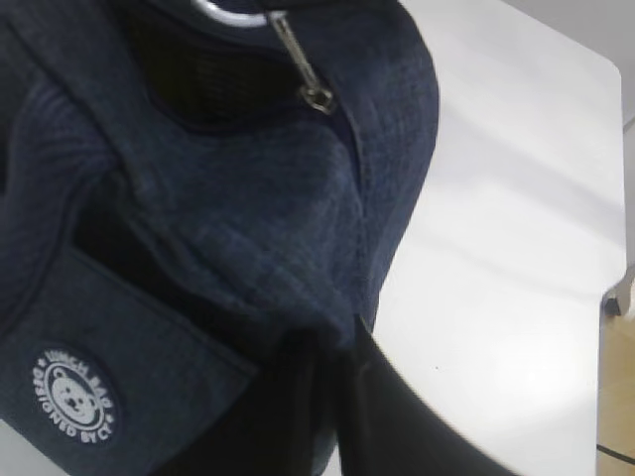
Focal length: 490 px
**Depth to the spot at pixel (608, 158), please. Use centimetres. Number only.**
47.7

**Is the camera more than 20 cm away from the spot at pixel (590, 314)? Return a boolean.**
true

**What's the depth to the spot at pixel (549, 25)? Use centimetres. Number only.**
66.7

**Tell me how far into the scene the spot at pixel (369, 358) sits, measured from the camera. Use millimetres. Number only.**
94

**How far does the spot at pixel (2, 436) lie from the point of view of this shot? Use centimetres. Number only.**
20.7

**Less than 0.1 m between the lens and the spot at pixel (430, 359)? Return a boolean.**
false

